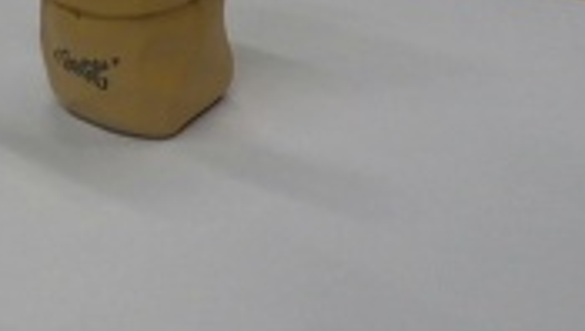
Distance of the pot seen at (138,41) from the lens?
roughly 276 mm
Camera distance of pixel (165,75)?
roughly 287 mm
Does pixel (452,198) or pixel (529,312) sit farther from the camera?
pixel (452,198)
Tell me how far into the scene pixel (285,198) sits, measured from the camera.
roughly 273 mm
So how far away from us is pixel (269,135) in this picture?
roughly 307 mm
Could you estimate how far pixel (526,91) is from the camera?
roughly 332 mm
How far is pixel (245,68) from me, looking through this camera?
roughly 352 mm
